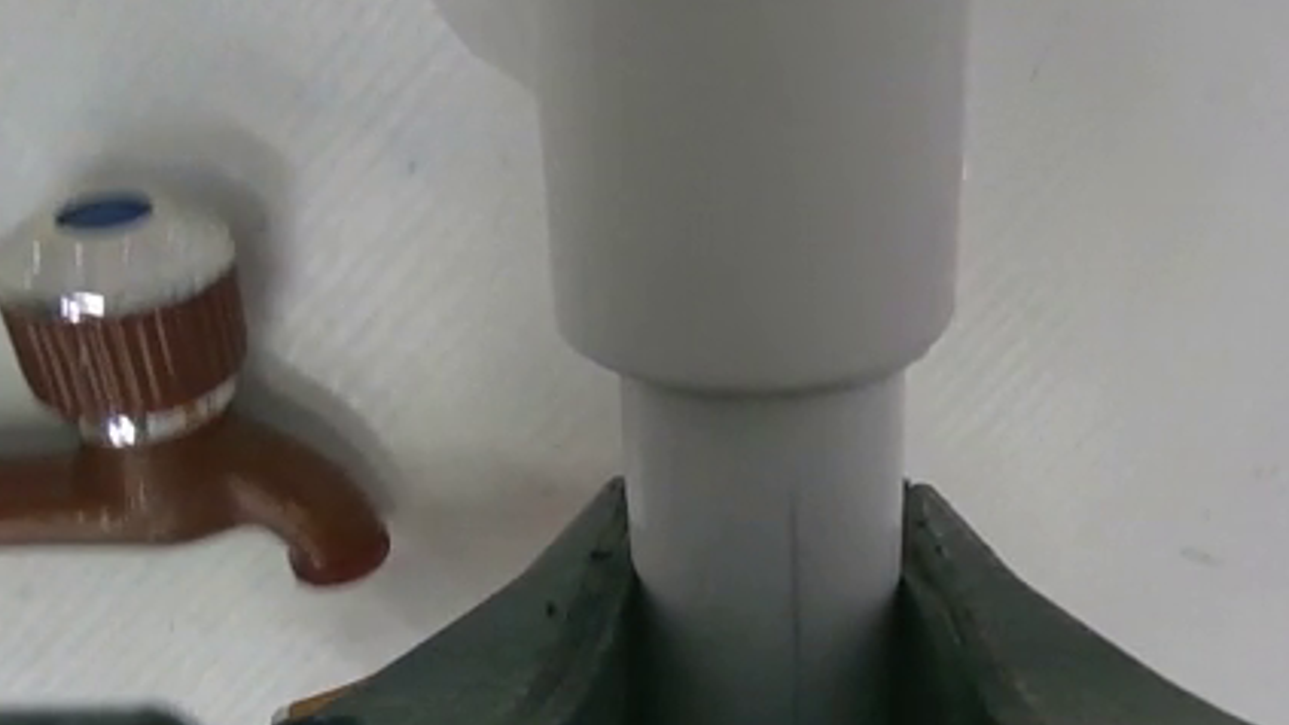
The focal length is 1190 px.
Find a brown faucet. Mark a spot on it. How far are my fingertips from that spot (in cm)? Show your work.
Where the fingertips would meet: at (775, 507), depth ~ 14.9 cm
Brown faucet: at (117, 287), depth ~ 19.4 cm
Ahead = object depth - fingertip depth = 19.4 - 14.9 = 4.5 cm
Right of the fingertips ~ -10.9 cm
Down from the fingertips ~ -3.1 cm
Total distance = sqrt(ahead**2 + right**2 + down**2) = sqrt(4.5**2 + (-10.9)**2 + (-3.1)**2) = 12.2 cm
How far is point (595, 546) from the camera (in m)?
0.11
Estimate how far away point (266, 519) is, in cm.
22.7
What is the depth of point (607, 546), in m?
0.12
